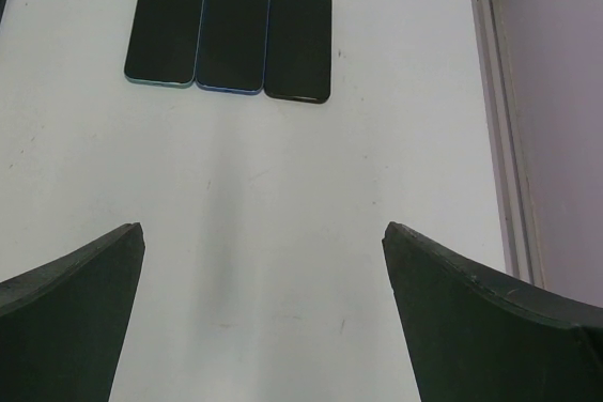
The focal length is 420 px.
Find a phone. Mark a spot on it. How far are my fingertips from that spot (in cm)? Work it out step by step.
Where the fingertips would meet: pixel (262, 232), depth ≈ 14.9 cm
Phone: pixel (161, 48), depth ≈ 42.9 cm
Ahead = object depth - fingertip depth = 42.9 - 14.9 = 28.0 cm
Right of the fingertips ≈ -10.6 cm
Down from the fingertips ≈ -15.7 cm
Total distance = sqrt(ahead^2 + right^2 + down^2) = sqrt(28.0^2 + (-10.6)^2 + (-15.7)^2) = 33.8 cm
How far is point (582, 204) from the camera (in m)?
0.432
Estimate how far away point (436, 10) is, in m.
0.501
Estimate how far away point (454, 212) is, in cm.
41.7
